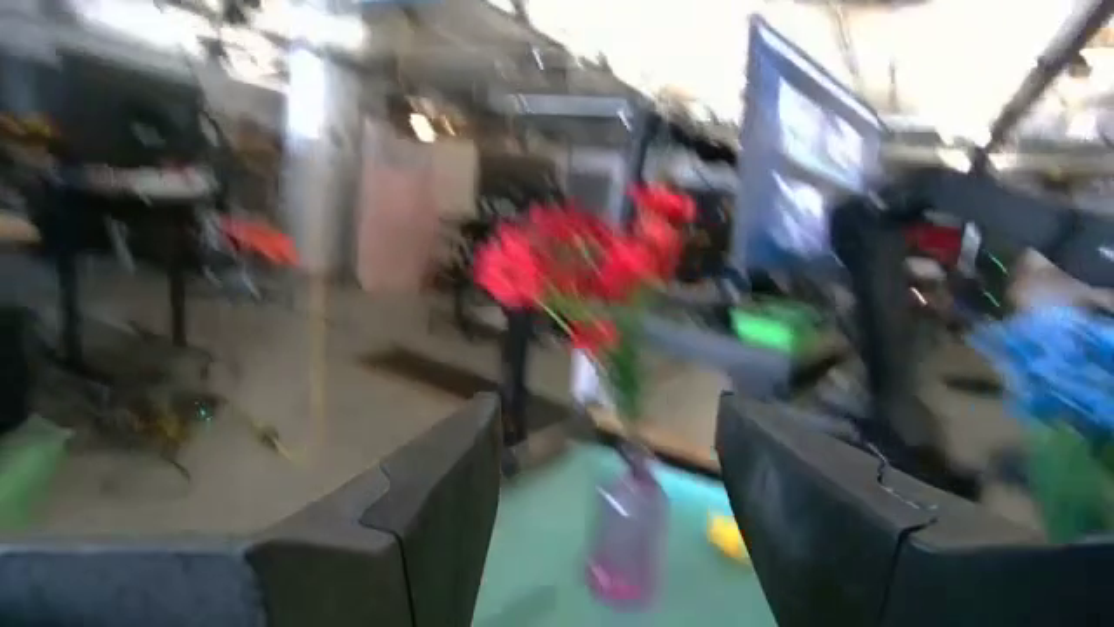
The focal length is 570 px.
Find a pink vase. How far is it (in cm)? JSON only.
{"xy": [632, 516], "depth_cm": 47.0}
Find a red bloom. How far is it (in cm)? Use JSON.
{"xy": [594, 331], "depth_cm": 38.2}
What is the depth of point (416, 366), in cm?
366.4
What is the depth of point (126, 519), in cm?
180.1
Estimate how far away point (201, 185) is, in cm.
271.3
